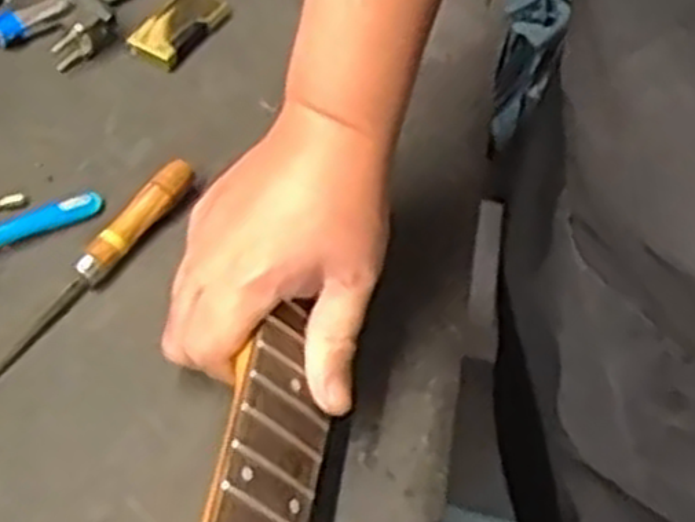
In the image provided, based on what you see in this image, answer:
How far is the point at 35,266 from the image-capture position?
568 mm

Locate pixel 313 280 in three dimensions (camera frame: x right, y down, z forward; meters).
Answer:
(-0.017, 0.009, 0.496)

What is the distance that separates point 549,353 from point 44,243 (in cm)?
29.9

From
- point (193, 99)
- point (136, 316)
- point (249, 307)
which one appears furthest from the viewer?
point (193, 99)

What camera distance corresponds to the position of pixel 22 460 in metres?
0.50

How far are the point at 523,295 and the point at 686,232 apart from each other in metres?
0.31

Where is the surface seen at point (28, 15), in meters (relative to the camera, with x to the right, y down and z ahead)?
(-0.212, -0.162, 0.666)

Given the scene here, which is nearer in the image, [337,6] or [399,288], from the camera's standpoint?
[337,6]

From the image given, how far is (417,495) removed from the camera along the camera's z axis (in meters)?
0.51

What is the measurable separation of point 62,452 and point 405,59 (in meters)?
0.25

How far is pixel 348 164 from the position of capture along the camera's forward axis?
1.612 feet

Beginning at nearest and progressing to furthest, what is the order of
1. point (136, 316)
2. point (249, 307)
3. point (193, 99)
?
point (249, 307)
point (136, 316)
point (193, 99)

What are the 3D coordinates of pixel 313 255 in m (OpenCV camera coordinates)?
(-0.017, -0.003, 0.487)

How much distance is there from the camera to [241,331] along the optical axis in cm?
48.5

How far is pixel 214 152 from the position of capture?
634 mm

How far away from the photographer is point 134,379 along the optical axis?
53.2cm

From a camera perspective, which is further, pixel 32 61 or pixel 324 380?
pixel 32 61

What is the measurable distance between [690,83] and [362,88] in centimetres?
19.7

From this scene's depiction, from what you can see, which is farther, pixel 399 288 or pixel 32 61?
pixel 32 61

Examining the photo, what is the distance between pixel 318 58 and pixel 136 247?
0.15 metres

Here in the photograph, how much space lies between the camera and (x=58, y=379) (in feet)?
1.73

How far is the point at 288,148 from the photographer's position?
0.51 m

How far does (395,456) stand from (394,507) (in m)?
0.03
